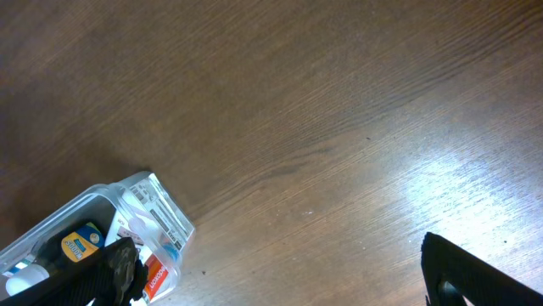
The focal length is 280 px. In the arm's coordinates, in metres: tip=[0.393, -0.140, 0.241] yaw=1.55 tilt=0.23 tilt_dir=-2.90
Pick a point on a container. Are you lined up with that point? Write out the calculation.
Container: pixel (137, 196)
Spot straight below the gripper: (282, 139)
Error right in the image ≈ -0.158 m
Error up in the image ≈ -0.056 m
Image right, in the arm's axes = (cos(yaw), sin(yaw)) = (cos(1.55), sin(1.55)) = (0.021, 1.000)
Image up, in the arm's axes = (-sin(yaw), cos(yaw)) = (-1.000, 0.021)
Move = error right × image right + error up × image up = -0.158 × (0.021, 1.000) + (-0.056) × (-1.000, 0.021) = (0.053, -0.159) m
Goal = tip + move = (0.393, -0.140) + (0.053, -0.159) = (0.446, -0.299) m
Length of the move = √(0.053² + (-0.159)²) = 0.168 m
Lined up (within 0.02 m)? 0.168 ≥ 0.02, so no
